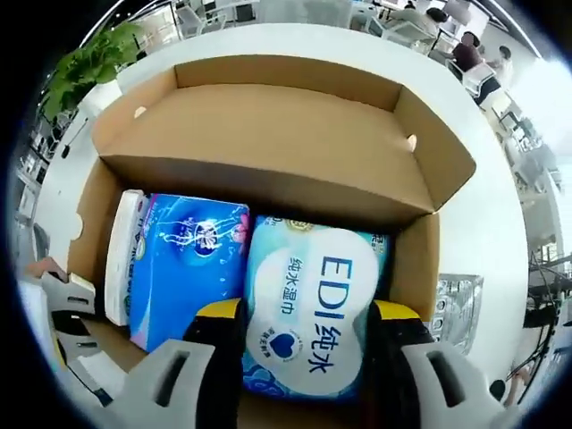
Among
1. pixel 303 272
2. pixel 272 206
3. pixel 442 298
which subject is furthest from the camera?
pixel 442 298

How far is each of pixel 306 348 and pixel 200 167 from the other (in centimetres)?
12.1

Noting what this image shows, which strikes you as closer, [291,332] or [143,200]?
[291,332]

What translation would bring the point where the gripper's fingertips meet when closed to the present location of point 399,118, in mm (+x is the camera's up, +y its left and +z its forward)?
(156, -90, 23)

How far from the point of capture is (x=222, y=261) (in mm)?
104

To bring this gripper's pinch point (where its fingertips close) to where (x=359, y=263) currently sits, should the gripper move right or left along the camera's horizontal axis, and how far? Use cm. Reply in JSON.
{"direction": "right", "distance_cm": 2.4}

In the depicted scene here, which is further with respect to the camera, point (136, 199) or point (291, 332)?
point (136, 199)

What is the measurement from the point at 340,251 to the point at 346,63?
394mm

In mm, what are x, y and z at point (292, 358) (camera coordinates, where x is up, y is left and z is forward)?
(-78, 3, 83)

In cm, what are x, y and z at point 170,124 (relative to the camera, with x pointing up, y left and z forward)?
(7.9, 10.7, 11.7)

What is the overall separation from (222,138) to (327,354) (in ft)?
0.474

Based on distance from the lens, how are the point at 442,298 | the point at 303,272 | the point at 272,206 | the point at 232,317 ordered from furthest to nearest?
1. the point at 442,298
2. the point at 272,206
3. the point at 303,272
4. the point at 232,317

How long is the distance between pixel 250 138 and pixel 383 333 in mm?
129

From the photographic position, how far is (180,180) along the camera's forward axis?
11.5 centimetres

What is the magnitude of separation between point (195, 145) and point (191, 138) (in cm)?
1.0

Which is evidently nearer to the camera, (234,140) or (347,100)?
(234,140)

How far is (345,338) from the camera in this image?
8.7cm

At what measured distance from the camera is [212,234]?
0.352 feet

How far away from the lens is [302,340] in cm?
8.7

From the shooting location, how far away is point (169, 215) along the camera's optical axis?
109 mm

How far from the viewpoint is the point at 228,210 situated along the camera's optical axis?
0.113 meters

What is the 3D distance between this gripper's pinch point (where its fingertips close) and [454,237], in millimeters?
197

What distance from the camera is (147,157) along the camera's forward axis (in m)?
0.097

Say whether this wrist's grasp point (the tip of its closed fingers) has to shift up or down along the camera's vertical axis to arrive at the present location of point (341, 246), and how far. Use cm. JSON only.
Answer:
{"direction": "up", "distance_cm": 3.9}

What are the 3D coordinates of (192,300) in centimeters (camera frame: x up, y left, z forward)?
(-5.1, 6.5, 9.5)

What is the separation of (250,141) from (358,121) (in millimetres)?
93

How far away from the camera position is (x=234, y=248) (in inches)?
4.21
